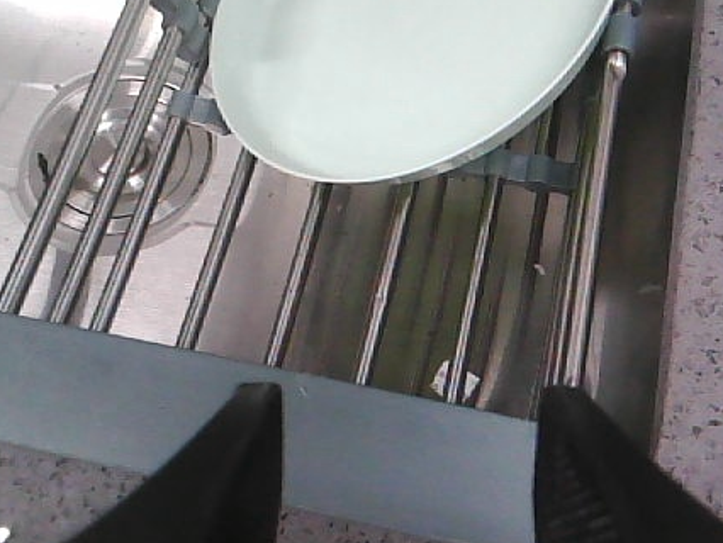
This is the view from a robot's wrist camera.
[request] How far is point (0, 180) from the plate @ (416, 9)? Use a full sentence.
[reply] Point (0, 180) and the plate @ (416, 9) sit about 30.5 cm from each other.
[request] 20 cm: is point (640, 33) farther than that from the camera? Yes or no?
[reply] Yes.
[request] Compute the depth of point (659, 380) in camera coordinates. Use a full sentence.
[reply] From the look of it, point (659, 380) is 24.4 cm from the camera.
